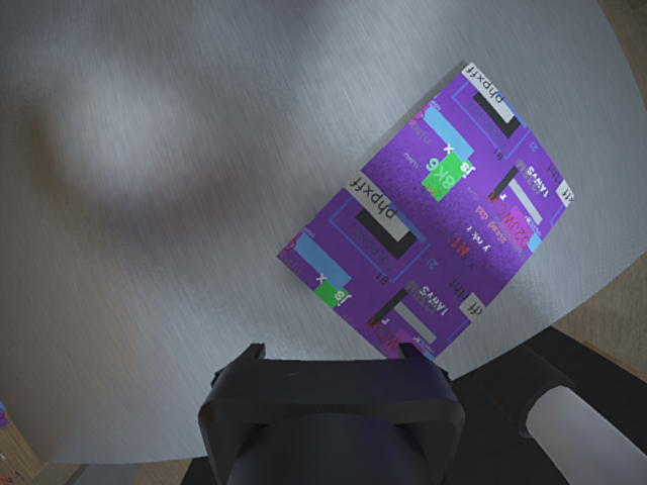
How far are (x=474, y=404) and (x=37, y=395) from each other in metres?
0.87

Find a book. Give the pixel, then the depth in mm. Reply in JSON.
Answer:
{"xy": [433, 221], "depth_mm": 245}

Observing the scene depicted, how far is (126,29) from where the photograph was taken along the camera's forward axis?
233mm

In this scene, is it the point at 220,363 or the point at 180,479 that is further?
the point at 180,479

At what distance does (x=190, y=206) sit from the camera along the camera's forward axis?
257mm

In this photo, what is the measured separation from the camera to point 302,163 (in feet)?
0.83

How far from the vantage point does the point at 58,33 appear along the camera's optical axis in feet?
0.75

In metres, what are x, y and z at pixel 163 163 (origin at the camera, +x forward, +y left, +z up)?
(0.252, 0.145, 0.072)

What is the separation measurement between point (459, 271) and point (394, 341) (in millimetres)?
82

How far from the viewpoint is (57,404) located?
0.945ft

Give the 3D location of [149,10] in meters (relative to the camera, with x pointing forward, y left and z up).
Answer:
(0.230, 0.185, 0.246)

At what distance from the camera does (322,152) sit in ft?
0.82

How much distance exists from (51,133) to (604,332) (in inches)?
92.11

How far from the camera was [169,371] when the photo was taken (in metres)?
0.28

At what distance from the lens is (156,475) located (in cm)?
138.8

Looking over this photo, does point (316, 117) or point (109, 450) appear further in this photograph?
point (109, 450)

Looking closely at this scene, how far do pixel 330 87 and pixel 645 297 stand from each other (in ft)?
7.93

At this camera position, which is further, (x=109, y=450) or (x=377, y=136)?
(x=109, y=450)
